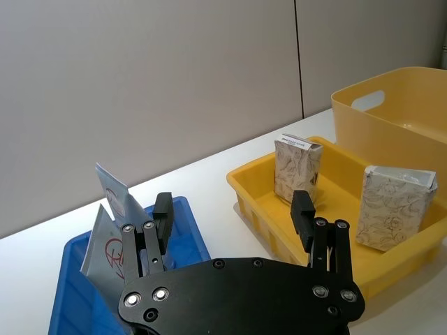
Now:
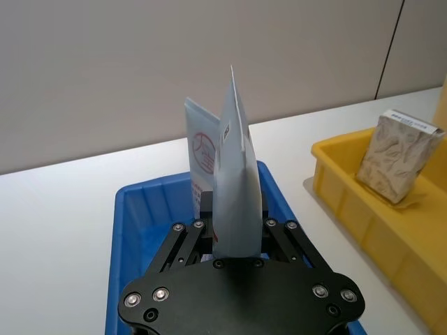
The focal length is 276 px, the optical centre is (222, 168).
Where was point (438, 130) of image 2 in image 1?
[313, 146]
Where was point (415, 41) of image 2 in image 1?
[321, 66]
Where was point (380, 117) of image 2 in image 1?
[275, 141]
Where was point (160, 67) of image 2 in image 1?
[98, 131]
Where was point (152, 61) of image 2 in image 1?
[90, 128]
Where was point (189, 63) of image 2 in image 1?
[123, 123]
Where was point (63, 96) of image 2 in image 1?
[18, 171]
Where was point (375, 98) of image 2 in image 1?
[303, 117]
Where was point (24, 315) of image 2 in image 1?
out of view
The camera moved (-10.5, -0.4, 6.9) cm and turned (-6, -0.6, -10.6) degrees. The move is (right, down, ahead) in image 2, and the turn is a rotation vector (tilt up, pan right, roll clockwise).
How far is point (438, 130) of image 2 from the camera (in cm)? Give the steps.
In image 1: (313, 146)
Lens distortion: small
Corrected for the turn = (313, 146) rotated by (6, 0.6, 10.6) degrees = (322, 134)
Shift in x = 322 - 438 = -116 px
Pixels from centre = 322 - 222 = 100 px
Depth = (focal length × move right - pixels from centre × move ahead) / shift = (276 × (-10.5) - 100 × 6.9) / (-116) = (-2898 - 690) / (-116) = -3588 / (-116) = 30.9 cm
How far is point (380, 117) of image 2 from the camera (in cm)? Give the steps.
In image 1: (275, 141)
Lens distortion: small
Corrected for the turn = (275, 141) rotated by (6, 0.6, 10.6) degrees = (286, 122)
Shift in x = 286 - 380 = -94 px
Pixels from centre = 286 - 222 = 64 px
Depth = (focal length × move right - pixels from centre × move ahead) / shift = (276 × (-10.5) - 64 × 6.9) / (-94) = (-2898 - 441.6) / (-94) = -3339.6 / (-94) = 35.5 cm
